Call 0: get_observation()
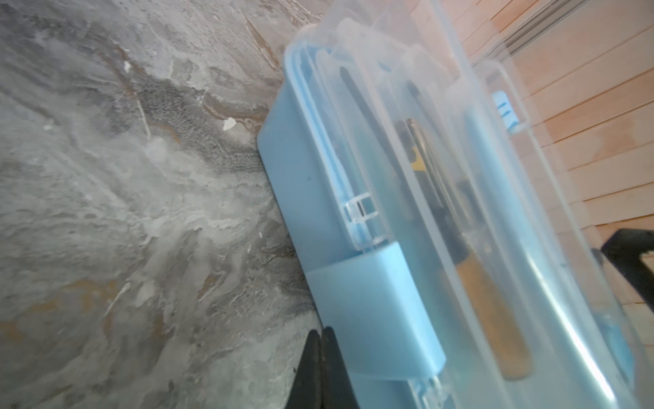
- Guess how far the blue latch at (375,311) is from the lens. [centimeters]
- 9.4 cm
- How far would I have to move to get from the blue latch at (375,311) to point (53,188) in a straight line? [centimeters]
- 15.5 cm
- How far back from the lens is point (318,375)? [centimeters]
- 6.9 cm
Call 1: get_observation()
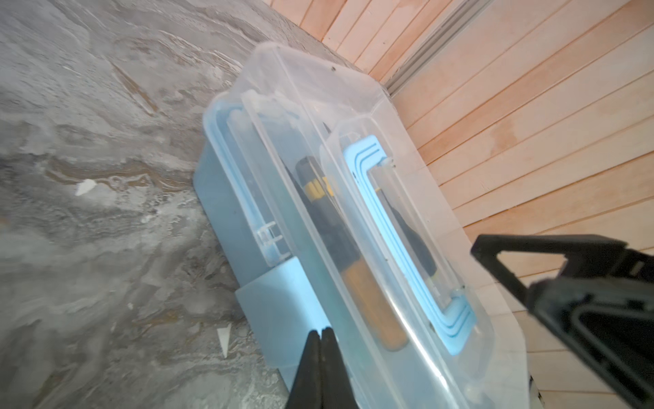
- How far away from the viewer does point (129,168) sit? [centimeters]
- 17.2 cm
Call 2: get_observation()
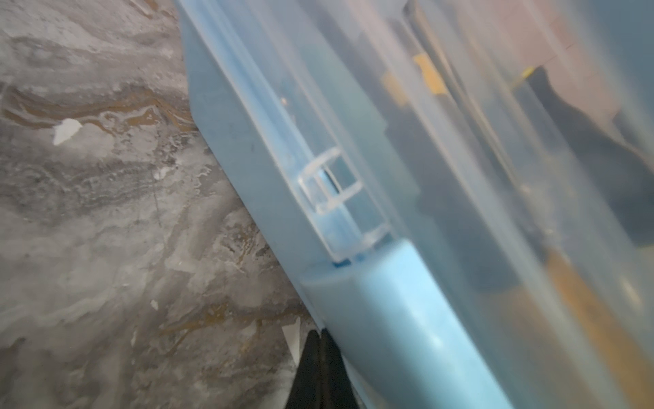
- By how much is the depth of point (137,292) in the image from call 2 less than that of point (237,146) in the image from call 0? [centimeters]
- 7.2 cm
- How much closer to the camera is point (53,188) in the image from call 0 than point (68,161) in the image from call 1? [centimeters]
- 4.5 cm
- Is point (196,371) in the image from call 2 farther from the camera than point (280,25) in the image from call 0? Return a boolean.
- False
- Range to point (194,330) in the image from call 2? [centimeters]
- 9.8 cm
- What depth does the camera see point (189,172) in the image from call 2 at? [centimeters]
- 11.6 cm
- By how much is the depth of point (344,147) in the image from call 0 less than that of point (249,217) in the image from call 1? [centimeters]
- 4.0 cm
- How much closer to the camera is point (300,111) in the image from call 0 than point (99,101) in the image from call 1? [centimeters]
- 7.0 cm
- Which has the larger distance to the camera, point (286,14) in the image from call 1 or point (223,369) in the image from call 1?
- Point (286,14) in the image from call 1
